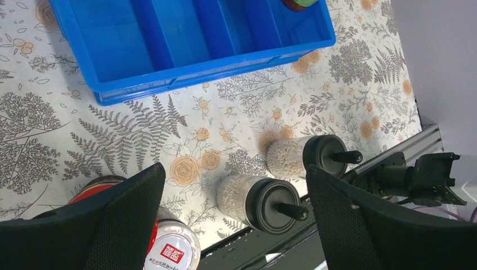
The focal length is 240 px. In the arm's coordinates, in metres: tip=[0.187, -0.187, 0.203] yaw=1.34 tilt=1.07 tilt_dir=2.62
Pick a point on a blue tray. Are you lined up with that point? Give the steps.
Blue tray: at (154, 46)
Spot straight below the gripper: (167, 167)
Error right in the image ~ -0.027 m
Error up in the image ~ 0.151 m
Image right, in the arm's axes = (cos(yaw), sin(yaw)) = (cos(1.34), sin(1.34)) = (0.229, 0.973)
Image up, in the arm's axes = (-sin(yaw), cos(yaw)) = (-0.973, 0.229)
Move = error right * image right + error up * image up = -0.027 * (0.229, 0.973) + 0.151 * (-0.973, 0.229) = (-0.153, 0.008) m
New position = tip + move = (0.187, -0.187) + (-0.153, 0.008) = (0.034, -0.179) m
Length of the move = sqrt((-0.153)**2 + 0.008**2) = 0.153 m
Lined up (within 0.02 m)? 0.153 >= 0.02, so no
